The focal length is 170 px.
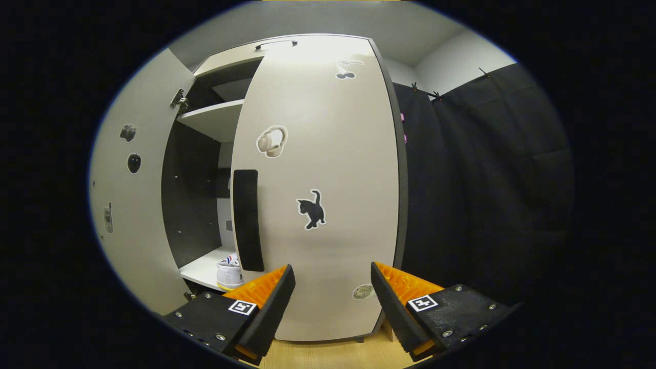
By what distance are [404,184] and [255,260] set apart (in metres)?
0.257

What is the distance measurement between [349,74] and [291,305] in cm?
51.0

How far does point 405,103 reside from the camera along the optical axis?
789mm

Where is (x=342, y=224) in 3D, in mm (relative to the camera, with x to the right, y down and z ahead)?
(20, 58, 230)

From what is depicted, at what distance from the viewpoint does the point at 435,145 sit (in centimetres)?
76.7

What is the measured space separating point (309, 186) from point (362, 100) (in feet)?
0.642

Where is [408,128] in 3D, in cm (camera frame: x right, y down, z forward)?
(44.6, -38.0, 76.9)

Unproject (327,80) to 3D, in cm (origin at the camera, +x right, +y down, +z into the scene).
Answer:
(-0.2, -23.0, 23.8)

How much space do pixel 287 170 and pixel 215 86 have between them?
505 millimetres

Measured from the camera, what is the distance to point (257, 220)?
0.178 metres

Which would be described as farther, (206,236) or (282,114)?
(206,236)

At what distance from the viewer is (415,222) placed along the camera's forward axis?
728 millimetres

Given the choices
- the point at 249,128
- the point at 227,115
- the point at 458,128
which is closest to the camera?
the point at 249,128

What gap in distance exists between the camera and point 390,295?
81 mm

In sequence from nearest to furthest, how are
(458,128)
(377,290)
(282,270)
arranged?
(377,290) < (282,270) < (458,128)

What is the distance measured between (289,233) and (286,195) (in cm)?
6.1

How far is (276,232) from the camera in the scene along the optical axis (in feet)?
0.703

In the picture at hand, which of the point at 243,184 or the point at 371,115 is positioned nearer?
the point at 243,184

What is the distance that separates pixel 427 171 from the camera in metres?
0.750

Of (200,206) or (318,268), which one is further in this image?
(200,206)

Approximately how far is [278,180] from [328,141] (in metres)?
0.097

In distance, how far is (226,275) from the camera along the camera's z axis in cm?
25.7

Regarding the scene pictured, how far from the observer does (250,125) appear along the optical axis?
213mm
